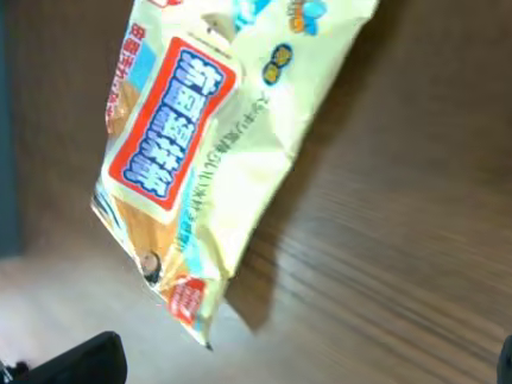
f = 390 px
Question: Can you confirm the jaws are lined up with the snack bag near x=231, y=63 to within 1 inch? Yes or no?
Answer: No.

